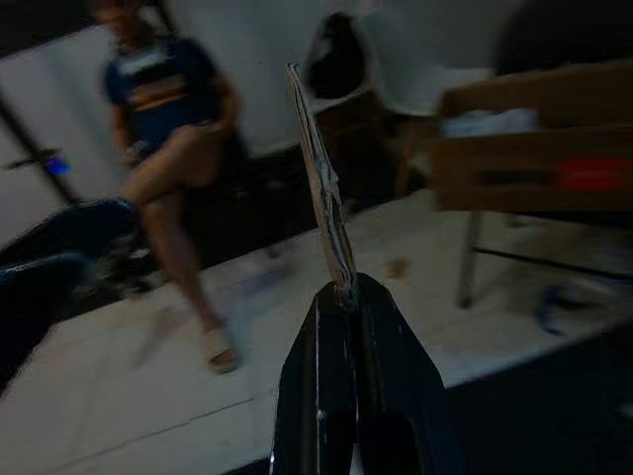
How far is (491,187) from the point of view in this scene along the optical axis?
2.900 feet

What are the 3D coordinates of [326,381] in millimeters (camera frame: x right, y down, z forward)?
(2, 26, 69)

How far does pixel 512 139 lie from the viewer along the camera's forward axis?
837mm

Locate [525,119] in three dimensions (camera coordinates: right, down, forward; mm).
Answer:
(478, -250, 917)

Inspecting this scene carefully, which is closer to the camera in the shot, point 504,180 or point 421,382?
point 421,382

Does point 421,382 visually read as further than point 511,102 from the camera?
No

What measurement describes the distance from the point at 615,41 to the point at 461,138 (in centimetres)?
42.7

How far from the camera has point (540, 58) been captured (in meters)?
0.99

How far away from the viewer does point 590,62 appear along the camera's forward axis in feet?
3.09

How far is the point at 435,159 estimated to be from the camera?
88.8cm

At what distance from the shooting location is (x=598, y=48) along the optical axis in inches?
36.23

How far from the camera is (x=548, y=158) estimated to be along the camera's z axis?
0.84 metres

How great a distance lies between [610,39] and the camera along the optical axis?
2.975ft

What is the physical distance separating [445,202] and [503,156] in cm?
15.5

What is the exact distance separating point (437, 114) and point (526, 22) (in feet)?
1.01

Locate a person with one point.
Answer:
[172,128]
